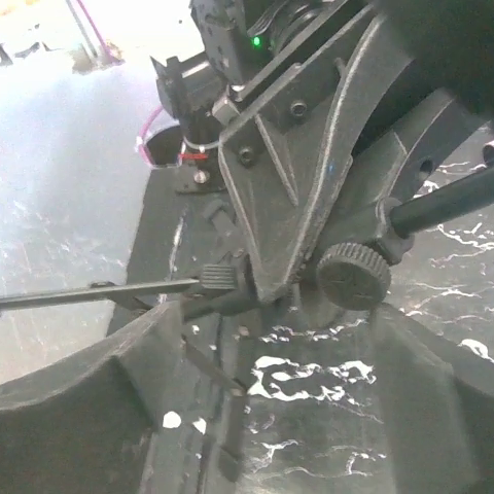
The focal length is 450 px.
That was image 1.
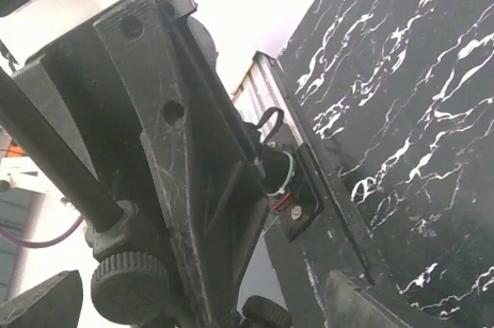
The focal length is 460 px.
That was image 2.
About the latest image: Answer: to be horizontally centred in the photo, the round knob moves right.
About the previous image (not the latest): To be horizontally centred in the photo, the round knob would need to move left.
